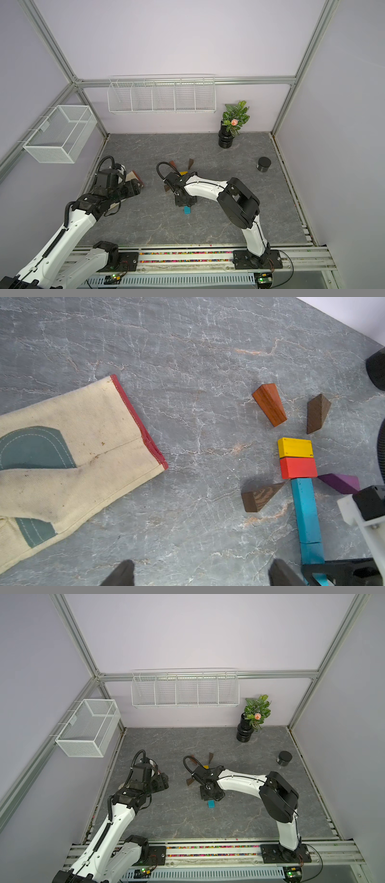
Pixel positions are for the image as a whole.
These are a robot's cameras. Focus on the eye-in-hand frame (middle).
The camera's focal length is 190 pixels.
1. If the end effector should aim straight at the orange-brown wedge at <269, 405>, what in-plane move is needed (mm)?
114 mm right / 23 mm up.
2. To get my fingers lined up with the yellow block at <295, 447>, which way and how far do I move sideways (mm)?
157 mm right.
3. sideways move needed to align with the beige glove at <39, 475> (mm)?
156 mm left.
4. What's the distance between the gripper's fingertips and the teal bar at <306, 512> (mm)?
258 mm.
